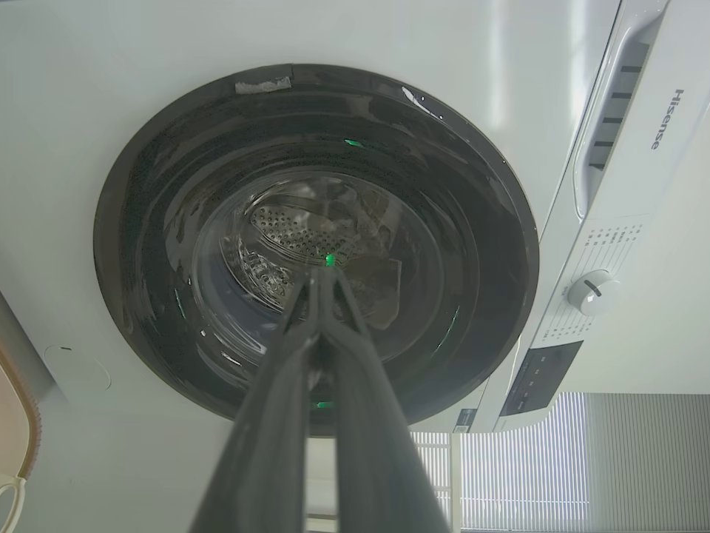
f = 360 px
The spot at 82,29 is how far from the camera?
0.305 m

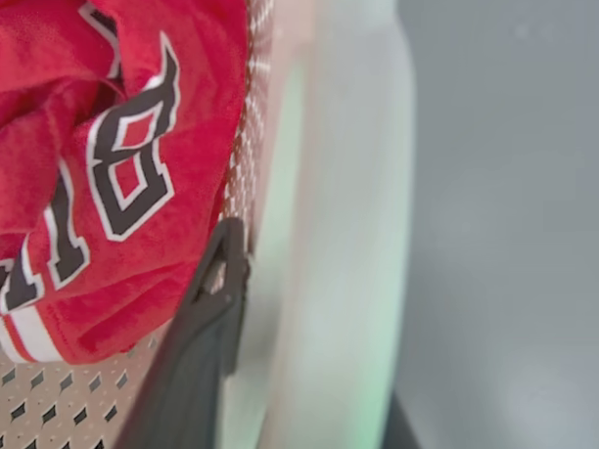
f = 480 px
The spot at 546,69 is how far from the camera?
0.323 m

